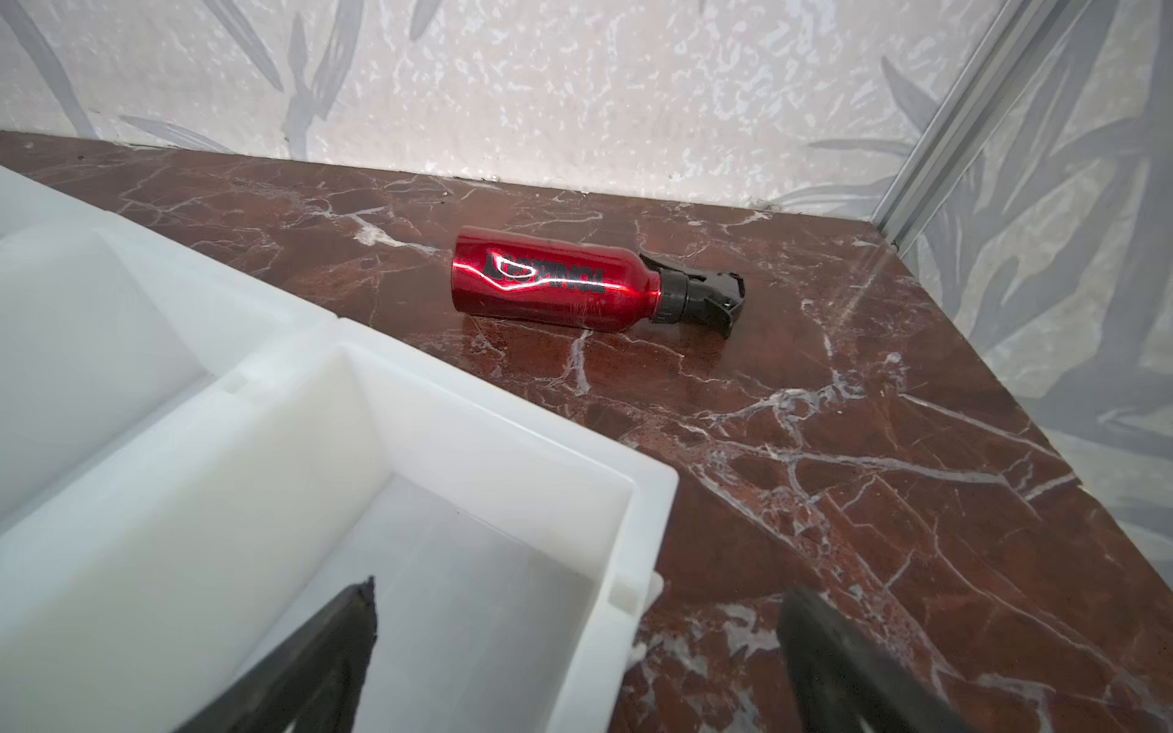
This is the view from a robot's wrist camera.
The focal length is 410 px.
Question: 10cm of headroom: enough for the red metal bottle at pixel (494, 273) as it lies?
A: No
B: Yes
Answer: B

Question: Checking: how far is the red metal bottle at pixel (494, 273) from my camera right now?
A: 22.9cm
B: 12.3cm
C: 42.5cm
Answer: A

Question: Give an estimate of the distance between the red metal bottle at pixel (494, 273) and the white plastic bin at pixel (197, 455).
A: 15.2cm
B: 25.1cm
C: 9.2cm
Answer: A

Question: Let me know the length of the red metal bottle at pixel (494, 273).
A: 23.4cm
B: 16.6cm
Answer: B

